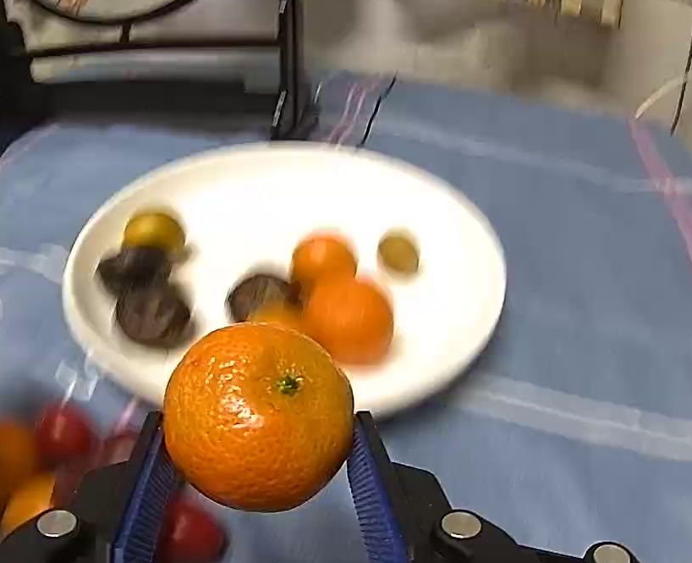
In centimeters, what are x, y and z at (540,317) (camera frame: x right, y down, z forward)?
(12.2, 2.2, 31.0)

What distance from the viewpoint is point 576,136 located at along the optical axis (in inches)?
21.30

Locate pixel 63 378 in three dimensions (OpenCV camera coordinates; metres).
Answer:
(-0.150, 0.052, 0.247)

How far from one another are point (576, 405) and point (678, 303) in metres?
0.140

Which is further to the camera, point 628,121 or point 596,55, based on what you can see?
point 596,55

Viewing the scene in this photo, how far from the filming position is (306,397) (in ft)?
0.340

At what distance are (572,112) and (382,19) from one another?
0.580m

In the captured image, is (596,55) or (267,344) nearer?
(267,344)

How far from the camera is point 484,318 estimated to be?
0.262 meters

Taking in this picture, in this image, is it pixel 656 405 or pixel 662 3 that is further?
pixel 662 3

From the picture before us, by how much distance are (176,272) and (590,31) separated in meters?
1.007

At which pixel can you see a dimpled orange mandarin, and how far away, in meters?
[259,429], 0.096 meters

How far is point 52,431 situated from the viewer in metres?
0.197

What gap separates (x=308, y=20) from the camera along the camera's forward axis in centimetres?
104.6

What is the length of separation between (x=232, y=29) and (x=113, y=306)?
101.0cm

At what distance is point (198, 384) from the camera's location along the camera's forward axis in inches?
4.02

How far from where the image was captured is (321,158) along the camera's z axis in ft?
1.295

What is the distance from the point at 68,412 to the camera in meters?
0.207
